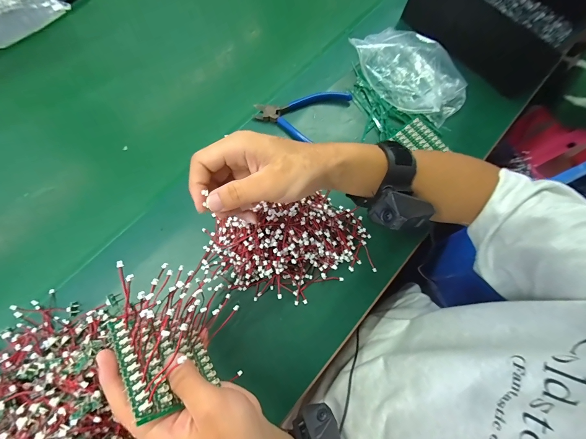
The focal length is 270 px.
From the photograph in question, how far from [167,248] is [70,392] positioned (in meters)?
0.201

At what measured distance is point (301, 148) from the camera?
0.745 ft

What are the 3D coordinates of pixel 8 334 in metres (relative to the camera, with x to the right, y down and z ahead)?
(-0.323, 0.130, 0.309)

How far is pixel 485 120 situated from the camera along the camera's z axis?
0.454 meters

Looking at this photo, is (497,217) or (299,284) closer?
(497,217)

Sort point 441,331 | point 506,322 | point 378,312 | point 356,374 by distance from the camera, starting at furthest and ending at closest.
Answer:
point 378,312 > point 356,374 > point 441,331 > point 506,322

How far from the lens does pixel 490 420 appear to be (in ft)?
0.738

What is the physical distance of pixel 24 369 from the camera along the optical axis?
0.892 ft

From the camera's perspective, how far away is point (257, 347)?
0.323 metres

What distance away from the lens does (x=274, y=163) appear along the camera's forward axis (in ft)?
0.712

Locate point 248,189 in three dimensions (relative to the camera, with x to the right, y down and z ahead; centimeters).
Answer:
(-3.5, -2.4, 21.6)

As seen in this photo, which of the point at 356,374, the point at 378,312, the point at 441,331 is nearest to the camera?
the point at 441,331

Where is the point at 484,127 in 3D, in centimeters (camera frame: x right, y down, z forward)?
(32.3, -15.4, 45.9)

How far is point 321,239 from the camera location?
333 mm

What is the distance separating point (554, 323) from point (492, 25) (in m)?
0.417

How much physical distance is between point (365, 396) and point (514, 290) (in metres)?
0.232

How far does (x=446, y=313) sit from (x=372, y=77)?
1.144 feet

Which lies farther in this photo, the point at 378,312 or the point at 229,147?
the point at 378,312

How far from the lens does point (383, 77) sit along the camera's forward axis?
416 mm

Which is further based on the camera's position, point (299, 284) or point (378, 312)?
point (378, 312)

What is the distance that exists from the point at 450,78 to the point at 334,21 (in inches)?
22.74

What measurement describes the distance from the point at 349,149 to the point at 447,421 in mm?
277

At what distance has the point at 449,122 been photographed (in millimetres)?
422
